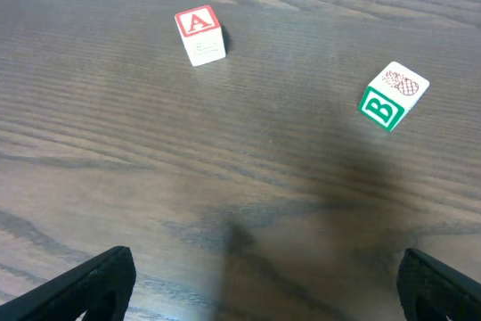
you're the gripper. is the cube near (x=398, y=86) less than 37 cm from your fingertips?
Yep.

